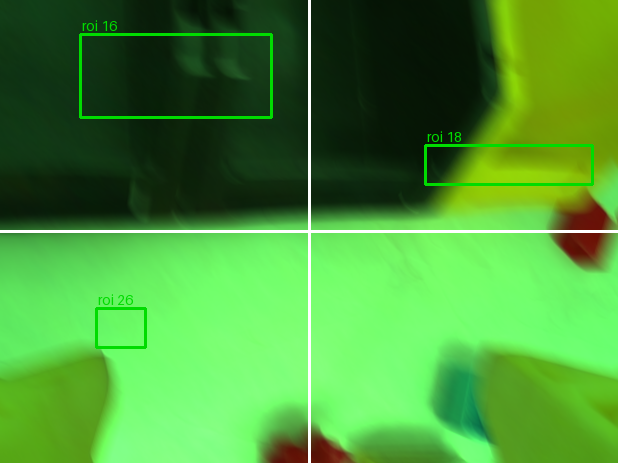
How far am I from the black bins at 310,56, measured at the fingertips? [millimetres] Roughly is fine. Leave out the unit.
180
